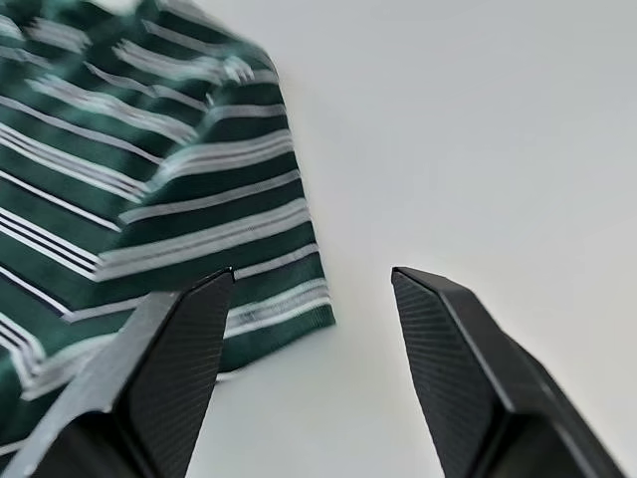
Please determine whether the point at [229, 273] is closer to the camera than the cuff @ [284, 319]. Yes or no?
yes
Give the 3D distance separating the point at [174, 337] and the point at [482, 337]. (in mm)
The 3D distance between the point at [174, 337] and the point at [482, 337] comes to 61 mm.
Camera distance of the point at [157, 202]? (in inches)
Measured from the camera, the point at [157, 202] is 5.2 in away.
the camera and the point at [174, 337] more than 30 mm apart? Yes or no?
yes
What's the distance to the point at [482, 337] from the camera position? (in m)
The depth of the point at [482, 337] is 0.058 m.
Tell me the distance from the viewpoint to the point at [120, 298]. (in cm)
The camera sees the point at [120, 298] at a depth of 12.1 cm.
